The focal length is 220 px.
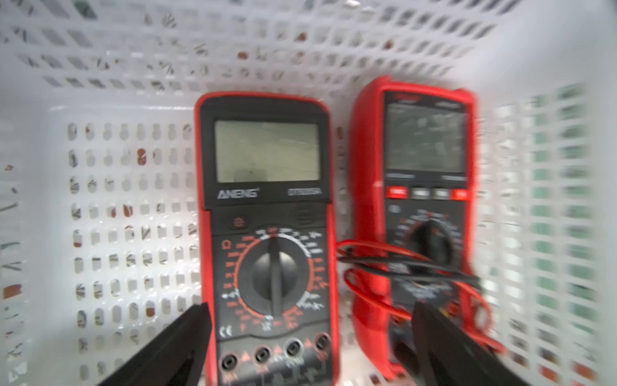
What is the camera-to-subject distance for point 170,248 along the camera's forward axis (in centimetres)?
14.8

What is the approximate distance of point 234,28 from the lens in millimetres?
104

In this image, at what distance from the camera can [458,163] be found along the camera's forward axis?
0.14 m

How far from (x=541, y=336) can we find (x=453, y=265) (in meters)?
0.07

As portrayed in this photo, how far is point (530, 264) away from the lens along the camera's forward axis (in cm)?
14.1

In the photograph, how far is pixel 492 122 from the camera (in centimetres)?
15.1

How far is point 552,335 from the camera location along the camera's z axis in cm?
13.2

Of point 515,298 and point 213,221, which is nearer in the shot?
point 213,221

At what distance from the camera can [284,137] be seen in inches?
5.24

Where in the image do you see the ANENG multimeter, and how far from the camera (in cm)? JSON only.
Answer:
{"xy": [266, 234], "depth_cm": 13.0}

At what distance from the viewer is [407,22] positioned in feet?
0.37

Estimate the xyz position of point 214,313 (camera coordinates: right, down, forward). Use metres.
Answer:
(-0.053, 0.064, 0.124)

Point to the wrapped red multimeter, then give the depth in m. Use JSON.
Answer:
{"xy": [423, 200], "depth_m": 0.133}

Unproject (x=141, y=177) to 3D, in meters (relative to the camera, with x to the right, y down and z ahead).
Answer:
(-0.112, -0.010, 0.145)

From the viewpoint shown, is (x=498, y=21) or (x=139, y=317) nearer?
(x=498, y=21)

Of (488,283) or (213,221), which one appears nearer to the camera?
(213,221)

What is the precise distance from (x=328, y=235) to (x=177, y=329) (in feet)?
0.29

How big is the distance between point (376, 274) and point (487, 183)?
4.47 inches

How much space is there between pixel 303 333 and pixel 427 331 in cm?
7.9
